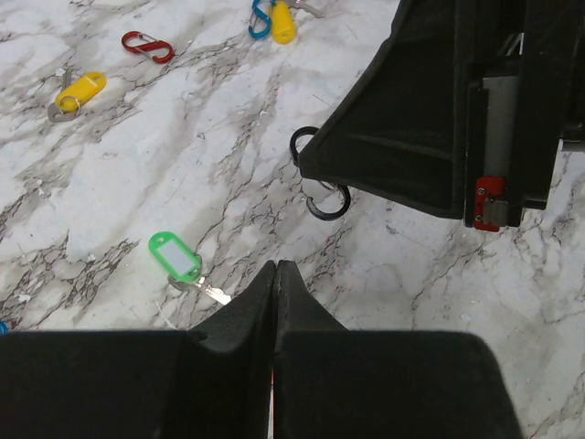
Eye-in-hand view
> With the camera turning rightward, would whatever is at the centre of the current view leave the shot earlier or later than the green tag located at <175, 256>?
later
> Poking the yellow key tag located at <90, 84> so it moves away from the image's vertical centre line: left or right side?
right
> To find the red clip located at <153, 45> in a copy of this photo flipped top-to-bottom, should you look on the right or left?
left
